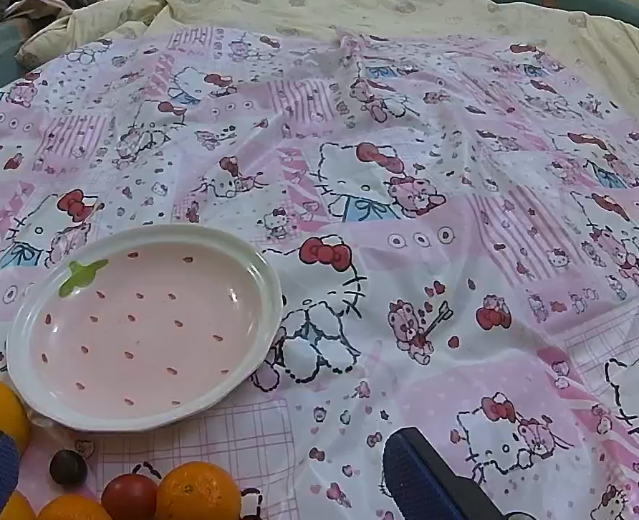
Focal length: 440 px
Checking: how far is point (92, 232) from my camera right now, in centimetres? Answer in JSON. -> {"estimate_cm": 37}
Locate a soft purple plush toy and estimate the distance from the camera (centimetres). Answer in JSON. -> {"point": null, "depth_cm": null}
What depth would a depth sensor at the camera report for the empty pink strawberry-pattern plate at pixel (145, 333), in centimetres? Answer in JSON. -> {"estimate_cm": 30}
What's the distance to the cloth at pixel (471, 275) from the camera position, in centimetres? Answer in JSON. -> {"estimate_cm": 33}
